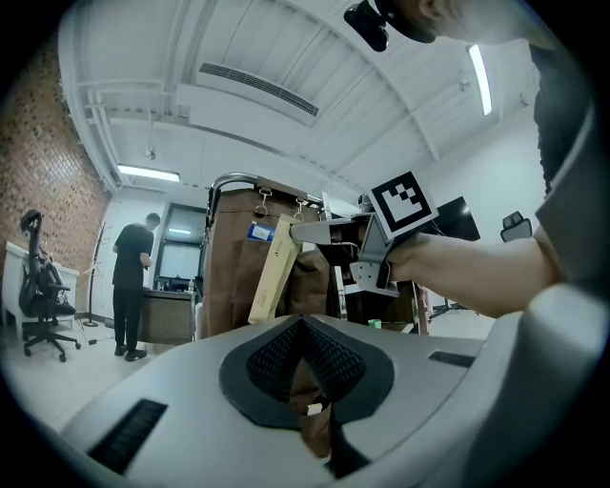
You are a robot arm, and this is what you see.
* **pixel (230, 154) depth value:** 6.2 feet.
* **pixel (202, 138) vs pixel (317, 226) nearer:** Pixel (317, 226).
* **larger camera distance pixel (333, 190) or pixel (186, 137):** Pixel (333, 190).
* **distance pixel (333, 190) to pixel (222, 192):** 11.3 feet.
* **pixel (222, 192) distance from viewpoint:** 1.1 feet.
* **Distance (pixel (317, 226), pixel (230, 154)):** 8.1 feet.
